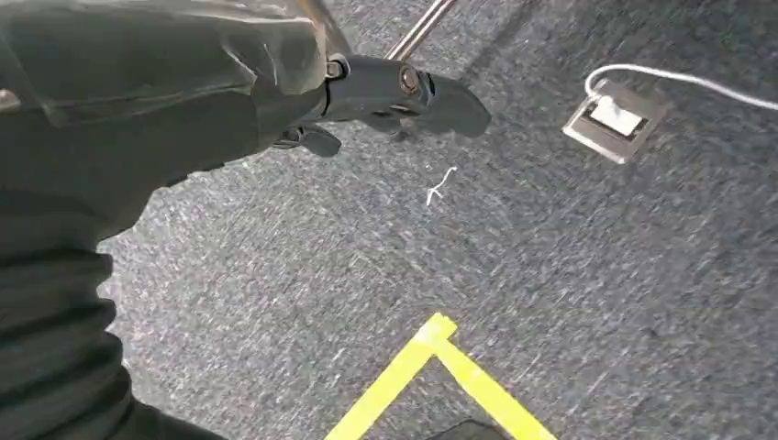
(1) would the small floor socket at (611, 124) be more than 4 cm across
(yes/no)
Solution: Yes.
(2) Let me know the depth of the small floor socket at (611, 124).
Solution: Roughly 12.9 in from the viewpoint.
